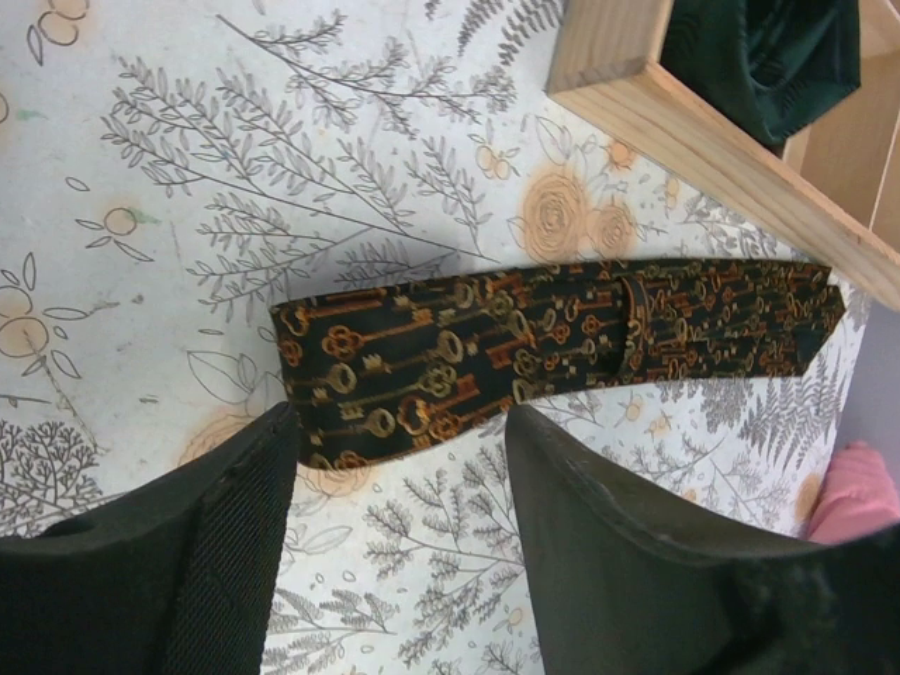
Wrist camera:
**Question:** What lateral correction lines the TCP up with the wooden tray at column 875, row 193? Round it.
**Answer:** Right: 11in

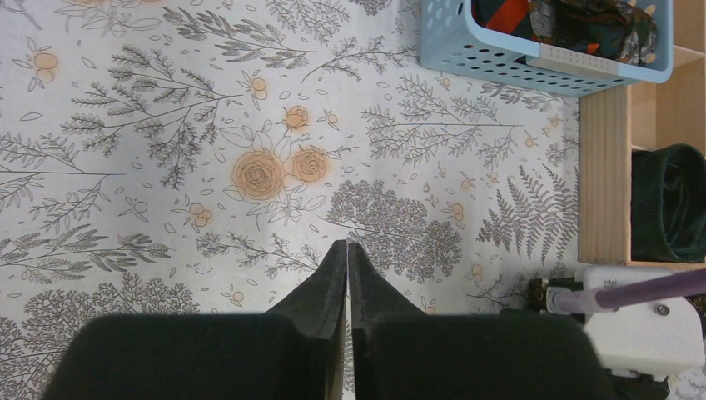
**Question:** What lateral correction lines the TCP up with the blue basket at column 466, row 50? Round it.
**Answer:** Right: 3in

